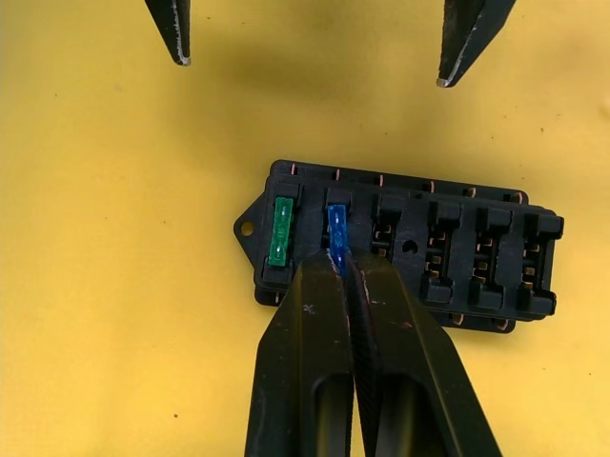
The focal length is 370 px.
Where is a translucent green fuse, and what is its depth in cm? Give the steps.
Pixel: (278, 231)
Opposite edges: (276, 266), (285, 197)
Size in pixels = √((285 - 276)² + (266 - 197)²) = 70 px
True size ≈ 2.0 cm
Distance from the camera = focal length × true size / size in pixels = 370 × 2.0 / 70 = 10.6 cm
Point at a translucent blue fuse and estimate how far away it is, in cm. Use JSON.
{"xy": [336, 233], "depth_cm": 10.5}
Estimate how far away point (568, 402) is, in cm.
13.4
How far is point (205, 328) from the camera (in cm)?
13.3
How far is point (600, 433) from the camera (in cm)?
13.3
